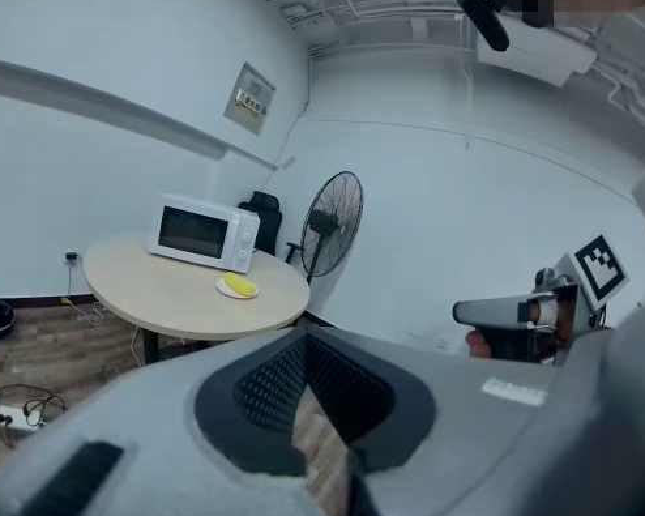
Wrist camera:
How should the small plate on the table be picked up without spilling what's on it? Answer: Grip it gently by the rim and keep it level while lifting so the yellow item doesn't roll off.
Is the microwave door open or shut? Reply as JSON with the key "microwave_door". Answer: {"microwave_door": "shut"}
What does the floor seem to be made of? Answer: Wood or wood-look planks
How far would I have to move to get from the spot at (389,178) to the white microwave near (200,233) in a straight line? Answer: 61.8 in
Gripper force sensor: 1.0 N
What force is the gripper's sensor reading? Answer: The gripper's force sensor reads 1.0 N.
